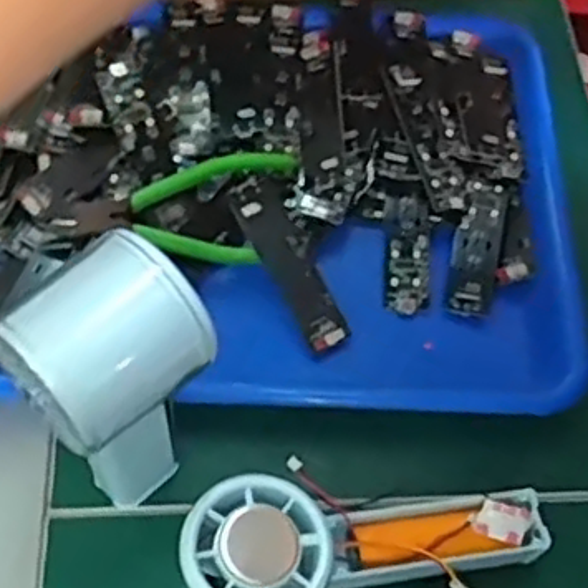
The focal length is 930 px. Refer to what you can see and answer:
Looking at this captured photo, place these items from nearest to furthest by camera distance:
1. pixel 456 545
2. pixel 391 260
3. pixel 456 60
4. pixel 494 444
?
1. pixel 456 545
2. pixel 494 444
3. pixel 391 260
4. pixel 456 60

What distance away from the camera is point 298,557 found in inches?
13.68

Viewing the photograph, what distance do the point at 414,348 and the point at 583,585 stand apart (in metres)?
0.131

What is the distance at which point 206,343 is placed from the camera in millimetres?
312

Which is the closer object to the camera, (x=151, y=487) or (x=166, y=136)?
(x=151, y=487)

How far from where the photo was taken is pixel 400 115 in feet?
1.644

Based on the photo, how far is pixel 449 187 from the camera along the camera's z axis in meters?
0.485

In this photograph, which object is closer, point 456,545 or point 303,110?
point 456,545

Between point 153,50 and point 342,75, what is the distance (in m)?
0.103

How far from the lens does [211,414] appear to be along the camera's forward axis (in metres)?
0.413

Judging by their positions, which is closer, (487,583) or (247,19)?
(487,583)

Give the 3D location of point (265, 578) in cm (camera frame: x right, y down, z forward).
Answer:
(-1.0, 10.5, 34.1)

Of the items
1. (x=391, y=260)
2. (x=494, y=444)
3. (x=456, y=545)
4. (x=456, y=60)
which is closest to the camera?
(x=456, y=545)

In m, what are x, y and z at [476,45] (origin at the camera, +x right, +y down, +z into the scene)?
(0.104, -0.142, 0.535)

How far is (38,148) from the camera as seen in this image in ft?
1.589

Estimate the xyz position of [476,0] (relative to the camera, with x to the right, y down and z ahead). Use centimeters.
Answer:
(11.4, -18.4, 58.5)

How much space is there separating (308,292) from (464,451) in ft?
0.348

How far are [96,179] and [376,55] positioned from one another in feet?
0.555

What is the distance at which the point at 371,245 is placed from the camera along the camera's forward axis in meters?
0.486

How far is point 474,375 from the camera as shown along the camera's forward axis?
43.9 centimetres

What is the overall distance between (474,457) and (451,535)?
55mm

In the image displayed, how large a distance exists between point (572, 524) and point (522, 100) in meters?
0.236

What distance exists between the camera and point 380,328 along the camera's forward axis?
46.2cm
